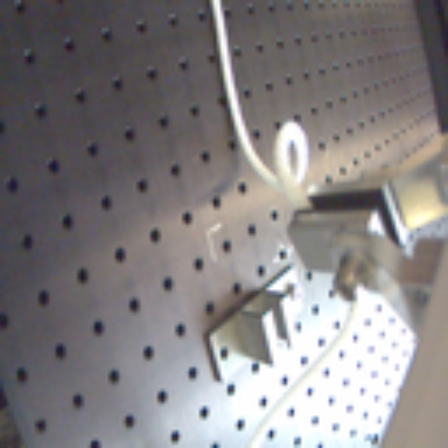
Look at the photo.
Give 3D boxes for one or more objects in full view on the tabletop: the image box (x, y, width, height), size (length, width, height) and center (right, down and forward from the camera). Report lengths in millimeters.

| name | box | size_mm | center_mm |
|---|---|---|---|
| gray metal bracket | [210, 266, 94, 116] | [87, 47, 29] | [35, 62, 261] |

